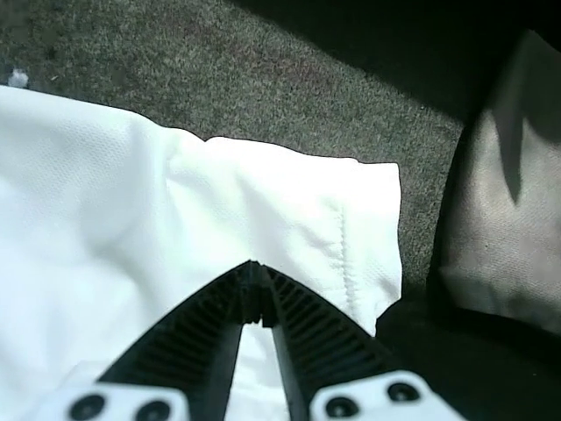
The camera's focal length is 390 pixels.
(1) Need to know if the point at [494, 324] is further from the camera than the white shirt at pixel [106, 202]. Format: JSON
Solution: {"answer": true}
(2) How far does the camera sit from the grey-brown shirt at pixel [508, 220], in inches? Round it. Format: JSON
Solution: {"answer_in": 8}
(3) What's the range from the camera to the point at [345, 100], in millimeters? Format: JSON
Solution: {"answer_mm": 214}
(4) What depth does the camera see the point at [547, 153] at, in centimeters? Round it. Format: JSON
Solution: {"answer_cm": 22}
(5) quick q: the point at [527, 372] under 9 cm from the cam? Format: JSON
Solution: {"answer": false}
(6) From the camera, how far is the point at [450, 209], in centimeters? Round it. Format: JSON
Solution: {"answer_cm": 21}
